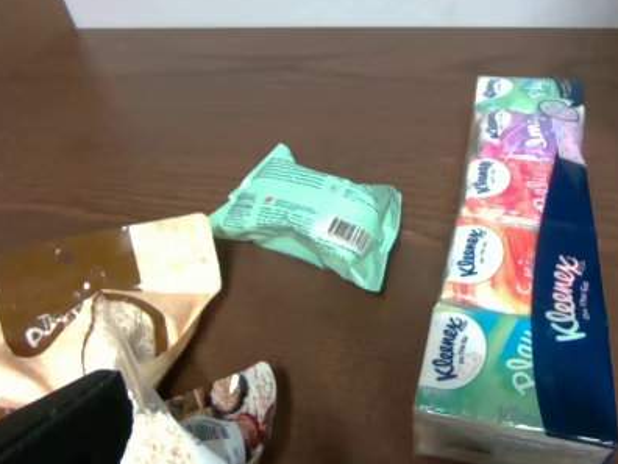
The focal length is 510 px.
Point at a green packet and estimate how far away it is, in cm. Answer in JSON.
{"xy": [308, 216], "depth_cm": 29.6}
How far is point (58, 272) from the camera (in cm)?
26.6
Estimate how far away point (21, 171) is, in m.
0.43
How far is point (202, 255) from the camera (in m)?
0.29
